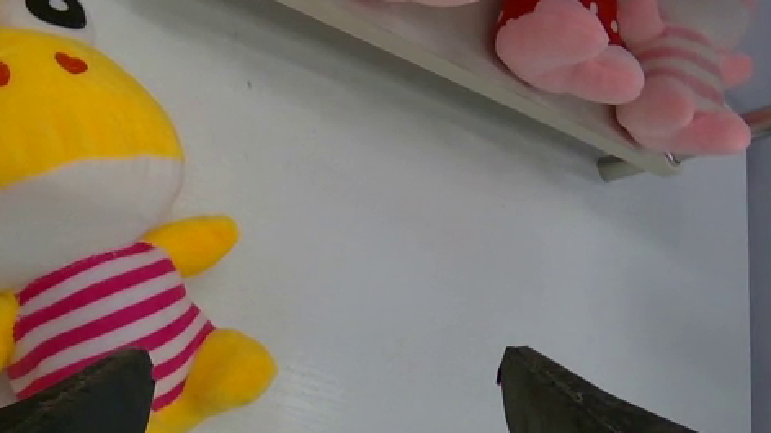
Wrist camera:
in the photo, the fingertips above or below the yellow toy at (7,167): below
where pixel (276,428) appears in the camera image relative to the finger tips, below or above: below
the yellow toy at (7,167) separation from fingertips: 0.134 m
